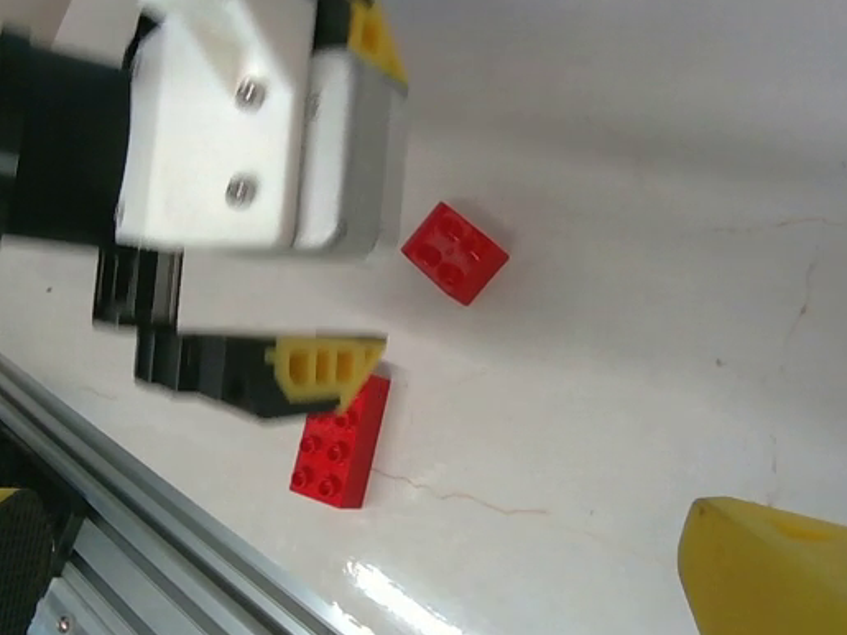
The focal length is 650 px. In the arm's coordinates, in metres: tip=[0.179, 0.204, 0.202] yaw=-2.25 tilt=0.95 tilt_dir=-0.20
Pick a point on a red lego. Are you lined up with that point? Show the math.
Red lego: pixel (339, 441)
Spot straight below the gripper: (628, 522)
Gap right in the image ≈ -0.123 m
Gap up in the image ≈ 0.036 m
Image right, in the arm's axes = (cos(yaw), sin(yaw)) = (cos(-2.25), sin(-2.25)) = (-0.628, -0.778)
Image up, in the arm's axes = (-sin(yaw), cos(yaw)) = (0.778, -0.628)
Move = gap right · image right + gap up · image up = -0.123 · (-0.628, -0.778) + 0.036 · (0.778, -0.628) = (0.105, 0.073) m
Goal = tip + move = (0.179, 0.204) + (0.105, 0.073) = (0.284, 0.277) m
Length of the move = √(0.105² + 0.073²) = 0.128 m
Lined up (within 0.02 m)? 0.128 ≥ 0.02, so no
